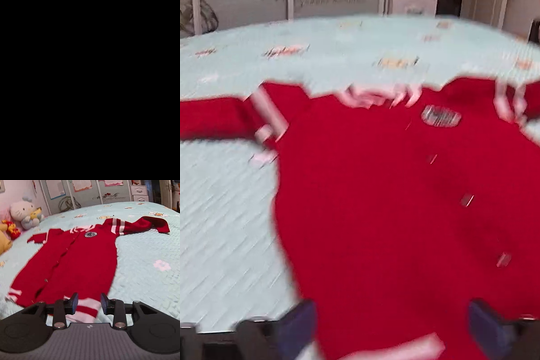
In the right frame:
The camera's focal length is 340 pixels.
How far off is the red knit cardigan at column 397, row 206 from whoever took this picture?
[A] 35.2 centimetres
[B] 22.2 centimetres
A
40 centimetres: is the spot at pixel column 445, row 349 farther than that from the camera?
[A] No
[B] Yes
A
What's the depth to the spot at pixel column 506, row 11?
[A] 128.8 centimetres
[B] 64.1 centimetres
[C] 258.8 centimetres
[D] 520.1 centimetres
C
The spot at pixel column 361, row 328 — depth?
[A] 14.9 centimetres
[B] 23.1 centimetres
B
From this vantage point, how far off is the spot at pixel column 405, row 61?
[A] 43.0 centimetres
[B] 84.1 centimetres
B
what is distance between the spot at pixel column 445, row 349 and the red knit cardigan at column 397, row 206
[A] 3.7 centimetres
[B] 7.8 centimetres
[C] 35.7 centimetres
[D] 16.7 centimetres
D
